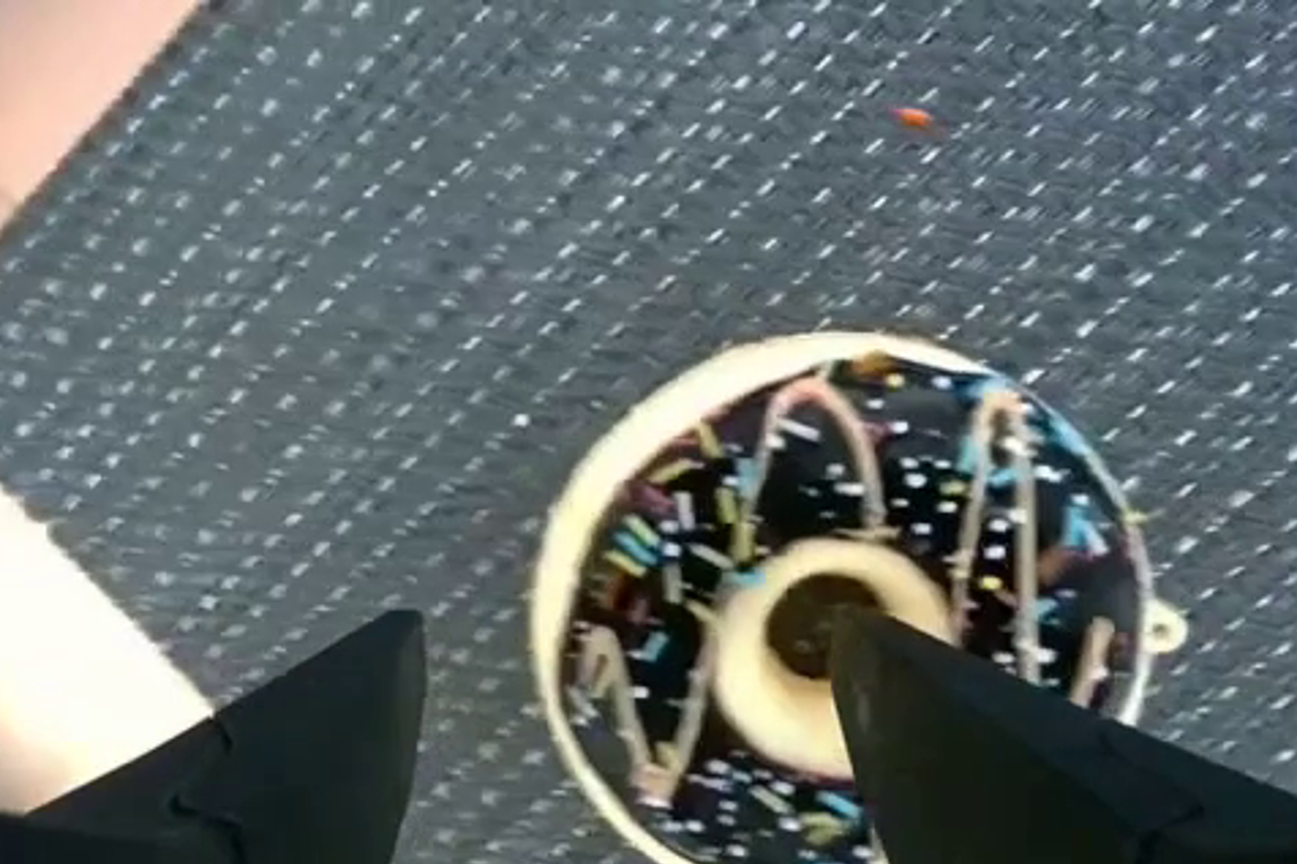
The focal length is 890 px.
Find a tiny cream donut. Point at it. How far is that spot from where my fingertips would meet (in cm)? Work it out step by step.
Where the fingertips would meet: pixel (636, 654), depth ≈ 11.0 cm
Tiny cream donut: pixel (840, 472), depth ≈ 11.0 cm
Ahead = object depth - fingertip depth = 11.0 - 11.0 = 0.0 cm
Right of the fingertips ≈ 2.6 cm
Down from the fingertips ≈ -2.2 cm
Straight-line distance = √(ahead² + right² + down²) = √(0.0² + 2.6² + (-2.2)²) = 3.4 cm
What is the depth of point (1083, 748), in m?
0.069
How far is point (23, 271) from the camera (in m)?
0.149
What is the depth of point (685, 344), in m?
0.141
